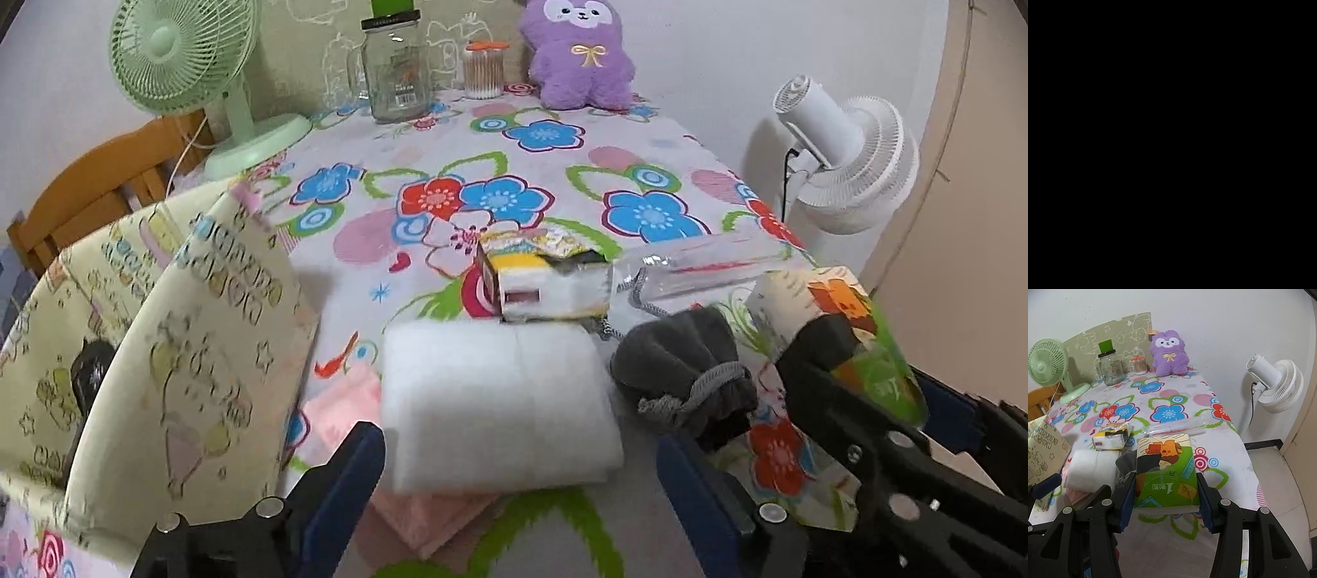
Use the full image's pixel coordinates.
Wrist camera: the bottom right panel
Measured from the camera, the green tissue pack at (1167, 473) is 104 mm away.
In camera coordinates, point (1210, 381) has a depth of 656 mm.
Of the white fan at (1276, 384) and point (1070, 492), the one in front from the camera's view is point (1070, 492).
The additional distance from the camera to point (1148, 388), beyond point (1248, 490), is 253 mm.
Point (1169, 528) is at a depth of 131 mm.
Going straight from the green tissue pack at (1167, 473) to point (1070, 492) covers 176 mm.
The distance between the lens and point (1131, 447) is 230 mm.
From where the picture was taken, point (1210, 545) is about 111 mm away.
